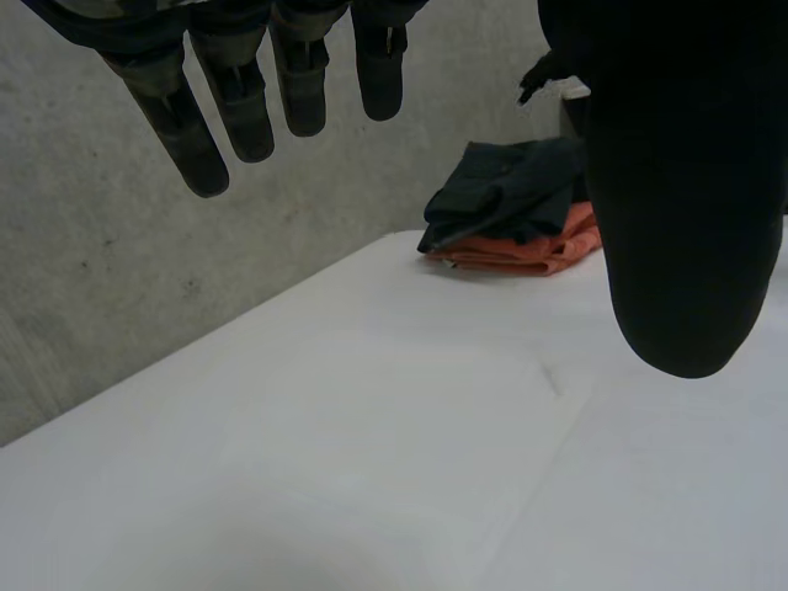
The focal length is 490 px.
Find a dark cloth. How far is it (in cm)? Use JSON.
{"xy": [507, 191], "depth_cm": 55.1}
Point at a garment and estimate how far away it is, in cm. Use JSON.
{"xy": [543, 257], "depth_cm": 57.6}
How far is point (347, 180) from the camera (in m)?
0.900
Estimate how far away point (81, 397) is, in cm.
58.5
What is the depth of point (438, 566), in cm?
26.3
